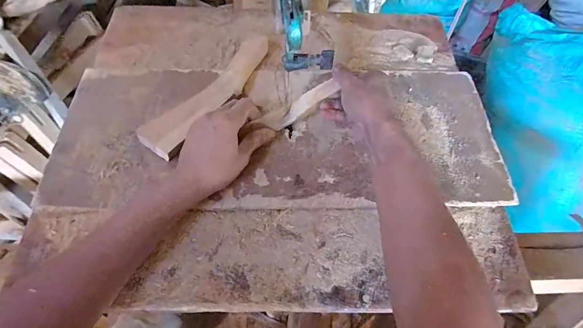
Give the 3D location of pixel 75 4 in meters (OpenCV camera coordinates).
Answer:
(-0.589, -0.436, 0.933)

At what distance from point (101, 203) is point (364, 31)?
1.654 feet

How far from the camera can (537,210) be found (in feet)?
3.574

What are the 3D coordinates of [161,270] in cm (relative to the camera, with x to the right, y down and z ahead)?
(-14.9, 12.2, 39.5)

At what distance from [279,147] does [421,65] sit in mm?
290

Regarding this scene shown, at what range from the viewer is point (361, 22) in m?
0.639

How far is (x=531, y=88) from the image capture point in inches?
40.85

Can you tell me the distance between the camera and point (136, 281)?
0.385m

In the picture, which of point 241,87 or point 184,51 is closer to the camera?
point 241,87

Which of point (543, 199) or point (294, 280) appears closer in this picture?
point (294, 280)

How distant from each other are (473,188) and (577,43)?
2.781 ft

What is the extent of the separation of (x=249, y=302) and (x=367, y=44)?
0.459 metres

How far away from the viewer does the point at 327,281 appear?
0.402 meters

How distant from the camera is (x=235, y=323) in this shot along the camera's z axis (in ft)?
3.506

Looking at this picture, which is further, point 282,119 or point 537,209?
point 537,209

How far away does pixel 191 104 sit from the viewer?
1.573 ft

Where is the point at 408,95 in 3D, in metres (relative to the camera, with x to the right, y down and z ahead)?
(0.183, -0.108, 0.537)

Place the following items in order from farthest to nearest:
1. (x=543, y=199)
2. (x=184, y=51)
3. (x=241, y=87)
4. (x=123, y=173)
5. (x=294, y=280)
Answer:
(x=543, y=199) > (x=184, y=51) > (x=241, y=87) > (x=123, y=173) > (x=294, y=280)

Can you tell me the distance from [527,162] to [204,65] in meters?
1.025

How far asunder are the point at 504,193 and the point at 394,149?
0.634ft

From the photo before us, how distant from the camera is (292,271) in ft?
1.327

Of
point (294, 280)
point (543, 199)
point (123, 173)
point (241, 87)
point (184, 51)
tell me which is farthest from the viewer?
point (543, 199)

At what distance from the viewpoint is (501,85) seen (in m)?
1.112
